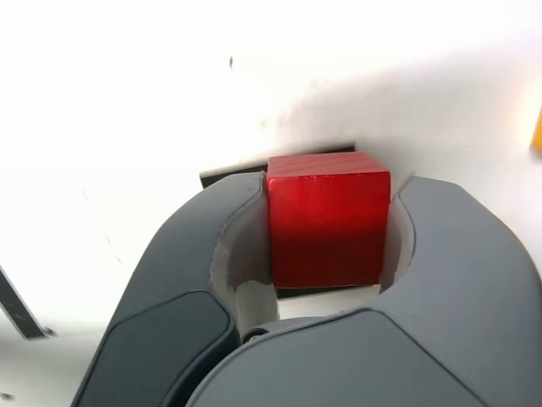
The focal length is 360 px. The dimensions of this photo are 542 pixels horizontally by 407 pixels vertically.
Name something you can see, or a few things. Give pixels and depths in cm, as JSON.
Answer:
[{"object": "red cube", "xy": [327, 219], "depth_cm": 11.5}]

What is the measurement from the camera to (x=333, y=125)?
0.211 metres

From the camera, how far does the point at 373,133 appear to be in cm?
21.2

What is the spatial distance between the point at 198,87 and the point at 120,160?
0.069 m

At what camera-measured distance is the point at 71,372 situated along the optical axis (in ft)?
1.017

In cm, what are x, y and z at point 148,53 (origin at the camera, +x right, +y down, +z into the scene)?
(-6.8, -8.3, 19.9)

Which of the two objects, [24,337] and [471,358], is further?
[24,337]

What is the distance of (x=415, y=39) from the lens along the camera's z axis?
191 millimetres

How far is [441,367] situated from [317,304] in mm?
218

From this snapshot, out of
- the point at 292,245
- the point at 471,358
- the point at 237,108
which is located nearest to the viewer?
the point at 471,358

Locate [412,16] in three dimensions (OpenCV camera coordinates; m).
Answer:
(0.073, -0.097, 0.187)

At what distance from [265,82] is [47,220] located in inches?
6.96

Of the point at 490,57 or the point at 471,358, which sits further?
the point at 490,57

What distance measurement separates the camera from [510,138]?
210mm

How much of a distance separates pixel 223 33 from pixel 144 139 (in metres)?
0.078

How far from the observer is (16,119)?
21.8cm

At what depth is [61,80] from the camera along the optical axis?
20.7 centimetres

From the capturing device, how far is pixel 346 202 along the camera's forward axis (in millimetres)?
113
